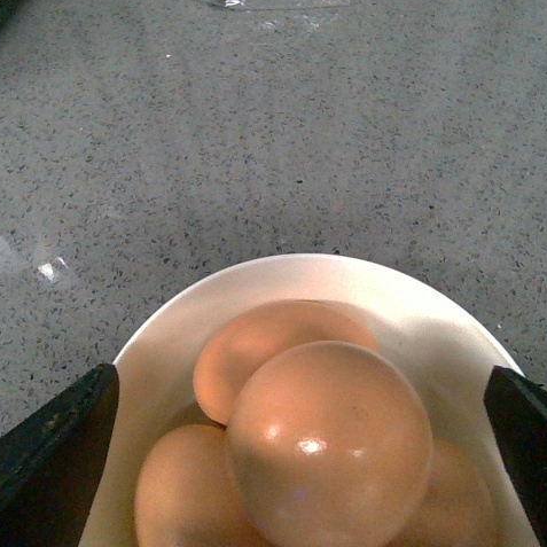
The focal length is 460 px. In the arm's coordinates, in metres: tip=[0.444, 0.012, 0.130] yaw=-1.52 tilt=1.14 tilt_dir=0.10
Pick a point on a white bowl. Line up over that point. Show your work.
White bowl: pixel (444, 351)
Spot straight below the gripper: (293, 379)
Error right in the image ~ 0.043 m
Error up in the image ~ 0.018 m
Image right, in the arm's axes = (cos(yaw), sin(yaw)) = (cos(-1.52), sin(-1.52)) = (0.051, -0.999)
Image up, in the arm's axes = (-sin(yaw), cos(yaw)) = (0.999, 0.051)
Move = error right * image right + error up * image up = 0.043 * (0.051, -0.999) + 0.018 * (0.999, 0.051) = (0.020, -0.042) m
Goal = tip + move = (0.444, 0.012) + (0.020, -0.042) = (0.464, -0.030) m
Length of the move = sqrt(0.020**2 + (-0.042)**2) = 0.047 m
Lined up already (within 0.02 m)? 0.047 >= 0.02, so no
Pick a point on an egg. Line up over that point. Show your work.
Egg: pixel (329, 438)
Spot straight below the gripper: (293, 379)
Error right in the image ~ 0.006 m
Error up in the image ~ -0.016 m
Image right, in the arm's axes = (cos(yaw), sin(yaw)) = (cos(-1.52), sin(-1.52)) = (0.051, -0.999)
Image up, in the arm's axes = (-sin(yaw), cos(yaw)) = (0.999, 0.051)
Move = error right * image right + error up * image up = 0.006 * (0.051, -0.999) + (-0.016) * (0.999, 0.051) = (-0.016, -0.007) m
Goal = tip + move = (0.444, 0.012) + (-0.016, -0.007) = (0.428, 0.005) m
Length of the move = sqrt((-0.016)**2 + (-0.007)**2) = 0.017 m
Lined up already (within 0.02 m)? 0.017 < 0.02, so yes
